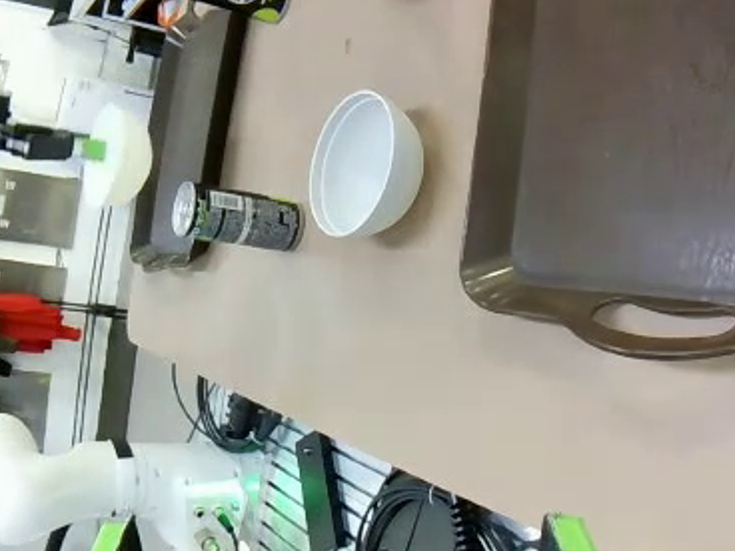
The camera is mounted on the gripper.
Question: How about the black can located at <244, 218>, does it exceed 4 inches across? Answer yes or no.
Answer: no

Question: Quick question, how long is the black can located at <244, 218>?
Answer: 4.7 inches

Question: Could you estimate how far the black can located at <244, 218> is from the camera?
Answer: 25.6 inches

